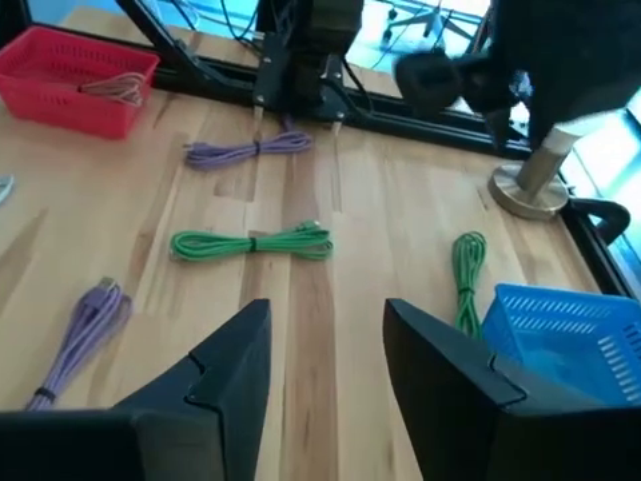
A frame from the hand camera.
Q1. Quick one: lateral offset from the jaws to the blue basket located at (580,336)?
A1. 27.9 cm to the right

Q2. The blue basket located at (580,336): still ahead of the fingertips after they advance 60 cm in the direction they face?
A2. No

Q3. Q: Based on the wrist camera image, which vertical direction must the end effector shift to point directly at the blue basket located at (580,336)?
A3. Down

